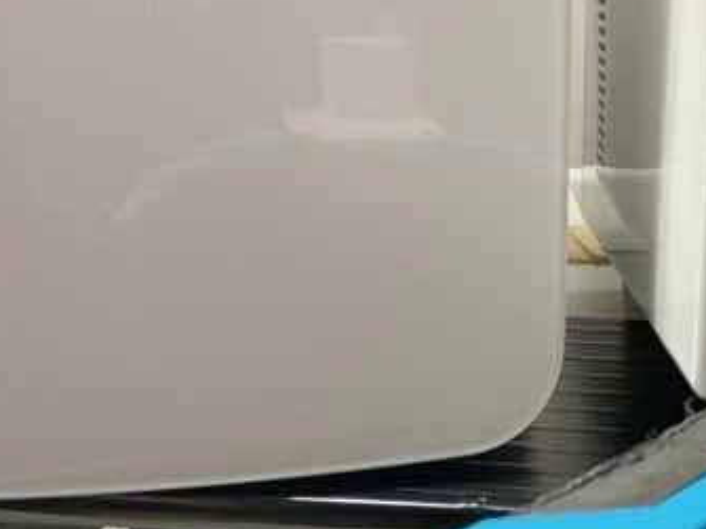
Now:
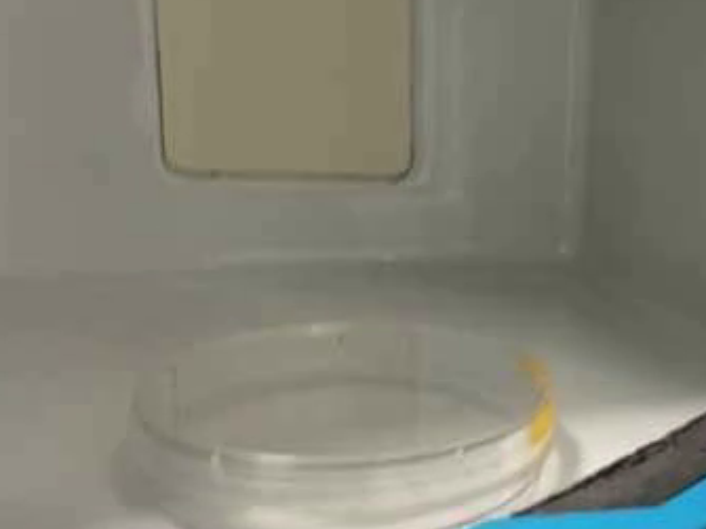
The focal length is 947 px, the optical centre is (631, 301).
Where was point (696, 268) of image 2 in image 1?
out of view
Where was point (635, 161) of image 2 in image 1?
out of view
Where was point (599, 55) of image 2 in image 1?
out of view
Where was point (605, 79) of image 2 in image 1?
out of view
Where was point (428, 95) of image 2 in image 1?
out of view
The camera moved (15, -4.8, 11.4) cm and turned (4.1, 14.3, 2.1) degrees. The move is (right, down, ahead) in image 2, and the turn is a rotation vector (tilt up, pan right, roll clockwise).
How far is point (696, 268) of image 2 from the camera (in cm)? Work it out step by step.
Same point in image 1: out of view, so can't triangulate
Estimated depth ≈ 35.6 cm
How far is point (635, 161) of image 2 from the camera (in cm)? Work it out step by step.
Same point in image 1: out of view, so can't triangulate
Estimated depth ≈ 40.3 cm
